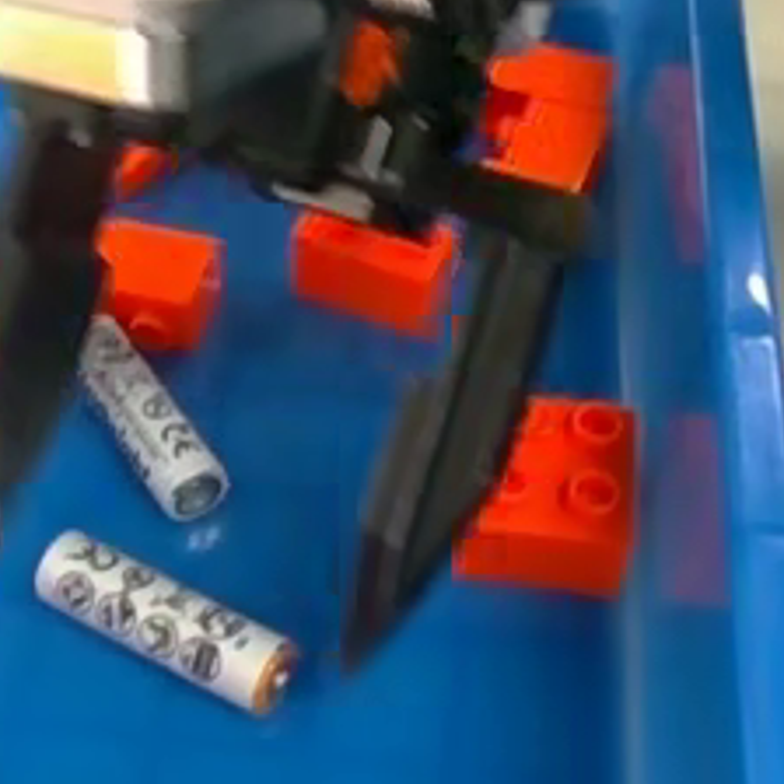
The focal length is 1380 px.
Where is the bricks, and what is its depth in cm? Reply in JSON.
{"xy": [551, 491], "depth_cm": 23.7}
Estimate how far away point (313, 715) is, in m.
0.23
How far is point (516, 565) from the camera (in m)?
0.24
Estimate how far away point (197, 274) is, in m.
0.27
